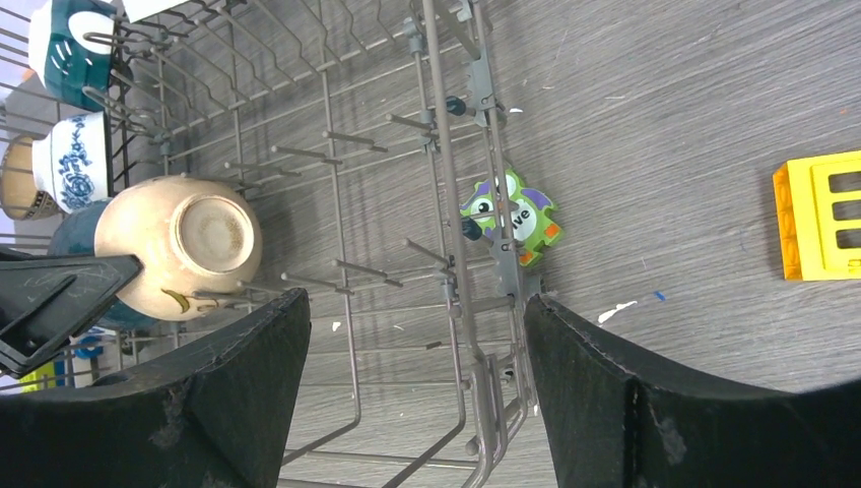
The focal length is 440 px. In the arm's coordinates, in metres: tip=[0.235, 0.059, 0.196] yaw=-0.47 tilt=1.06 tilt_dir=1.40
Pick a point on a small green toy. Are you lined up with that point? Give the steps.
Small green toy: pixel (539, 233)
Spot straight below the gripper: (511, 300)
Error right in the image ≈ 0.004 m
Error up in the image ≈ 0.045 m
Image right, in the arm's axes = (cos(yaw), sin(yaw)) = (cos(-0.47), sin(-0.47)) = (0.892, -0.453)
Image up, in the arm's axes = (-sin(yaw), cos(yaw)) = (0.453, 0.892)
Move = error right × image right + error up × image up = 0.004 × (0.892, -0.453) + 0.045 × (0.453, 0.892) = (0.024, 0.038) m
Goal = tip + move = (0.235, 0.059) + (0.024, 0.038) = (0.259, 0.097) m
Length of the move = √(0.024² + 0.038²) = 0.045 m
Lined up (within 0.02 m)? 0.045 ≥ 0.02, so no
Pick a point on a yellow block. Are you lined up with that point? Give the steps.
Yellow block: pixel (817, 259)
Spot straight below the gripper: (511, 300)
Error right in the image ≈ 0.148 m
Error up in the image ≈ 0.020 m
Image right, in the arm's axes = (cos(yaw), sin(yaw)) = (cos(-0.47), sin(-0.47)) = (0.892, -0.453)
Image up, in the arm's axes = (-sin(yaw), cos(yaw)) = (0.453, 0.892)
Move = error right × image right + error up × image up = 0.148 × (0.892, -0.453) + 0.020 × (0.453, 0.892) = (0.141, -0.049) m
Goal = tip + move = (0.235, 0.059) + (0.141, -0.049) = (0.376, 0.010) m
Length of the move = √(0.141² + (-0.049)²) = 0.149 m
Lined up (within 0.02 m)? 0.149 ≥ 0.02, so no
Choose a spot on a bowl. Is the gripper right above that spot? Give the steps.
Bowl: pixel (178, 221)
Spot straight below the gripper: (511, 300)
Error right in the image ≈ -0.237 m
Error up in the image ≈ 0.058 m
Image right, in the arm's axes = (cos(yaw), sin(yaw)) = (cos(-0.47), sin(-0.47)) = (0.892, -0.453)
Image up, in the arm's axes = (-sin(yaw), cos(yaw)) = (0.453, 0.892)
Move = error right × image right + error up × image up = -0.237 × (0.892, -0.453) + 0.058 × (0.453, 0.892) = (-0.185, 0.159) m
Goal = tip + move = (0.235, 0.059) + (-0.185, 0.159) = (0.050, 0.218) m
Length of the move = √((-0.185)² + 0.159²) = 0.244 m
Lined up (within 0.02 m)? 0.244 ≥ 0.02, so no
